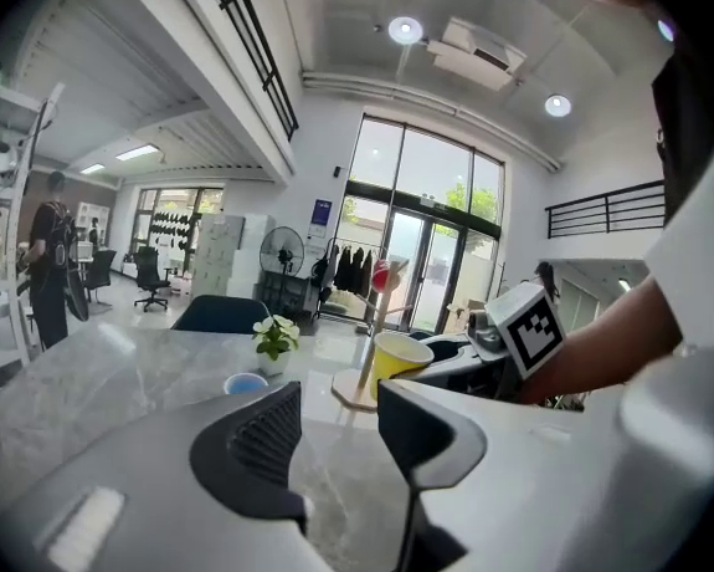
Input: How far away does pixel (453,218) sit from the point where this was shot (m)? Roughly is fine.
Output: 3.7 m
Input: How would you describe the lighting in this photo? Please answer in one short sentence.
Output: The room is brightly lit by daylight from the large windows and by ceiling lights.
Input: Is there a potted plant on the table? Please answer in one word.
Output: Yes
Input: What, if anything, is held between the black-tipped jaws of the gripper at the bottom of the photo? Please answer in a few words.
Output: Nothing; the jaws are empty.
